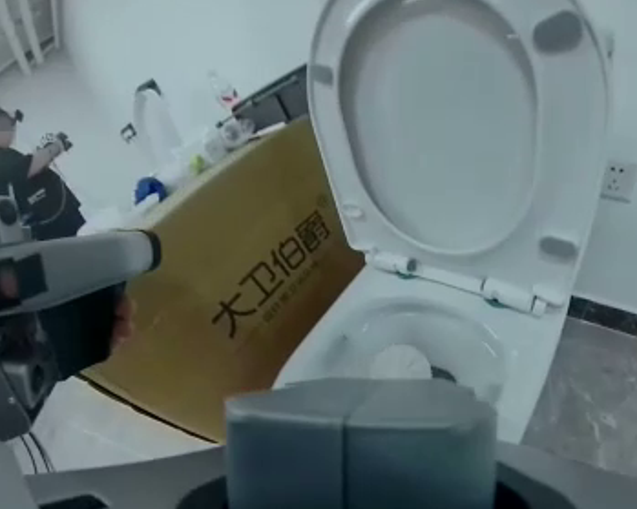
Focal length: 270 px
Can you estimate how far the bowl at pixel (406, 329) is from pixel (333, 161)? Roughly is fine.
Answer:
Around 32 cm.
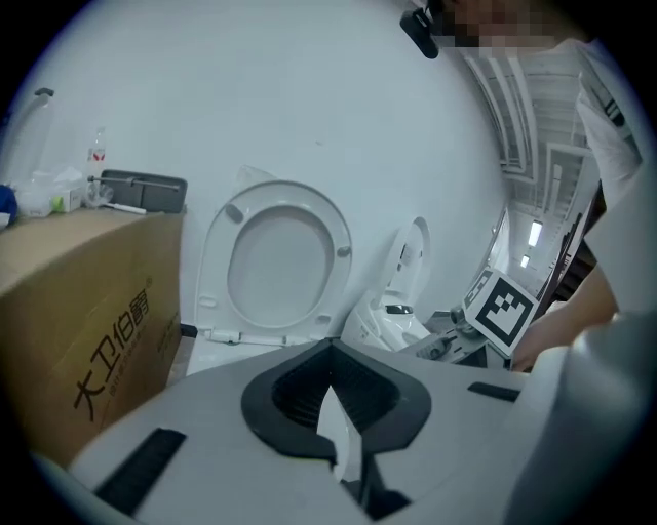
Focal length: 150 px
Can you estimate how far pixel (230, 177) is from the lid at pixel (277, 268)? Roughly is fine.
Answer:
Around 41 cm.
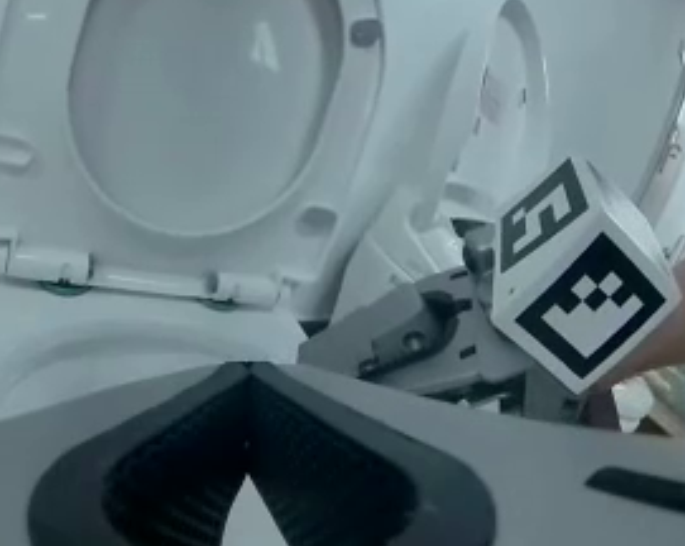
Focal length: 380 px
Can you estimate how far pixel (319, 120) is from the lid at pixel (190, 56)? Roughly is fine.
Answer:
Around 14 cm.
